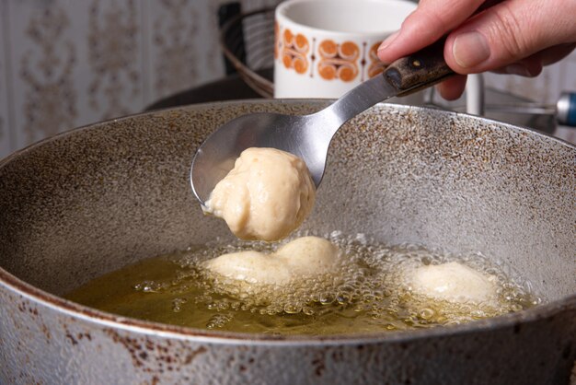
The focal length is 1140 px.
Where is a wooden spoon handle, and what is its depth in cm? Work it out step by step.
Pixel: (419, 69)
Edges: (388, 82), (443, 58)
Span in pixels = √((443 - 388)² + (82 - 58)²) = 60 px
True span ≈ 2.3 cm
Depth = focal length · true span / span in pixels = 1140 · 2.3 / 60 = 43.7 cm
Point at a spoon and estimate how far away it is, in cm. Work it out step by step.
Pixel: (314, 124)
Edges: (190, 176), (444, 62)
Span in pixels = √((444 - 190)² + (176 - 62)²) = 278 px
True span ≈ 10.8 cm
Depth = focal length · true span / span in pixels = 1140 · 10.8 / 278 = 44.3 cm
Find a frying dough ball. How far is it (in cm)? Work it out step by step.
Pixel: (278, 262)
Edges: (205, 267), (338, 255)
Span in pixels = √((338 - 205)² + (267 - 255)²) = 134 px
True span ≈ 5.2 cm
Depth = focal length · true span / span in pixels = 1140 · 5.2 / 134 = 44.2 cm
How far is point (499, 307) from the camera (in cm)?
43.0
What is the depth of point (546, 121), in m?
0.595
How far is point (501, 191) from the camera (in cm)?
44.3
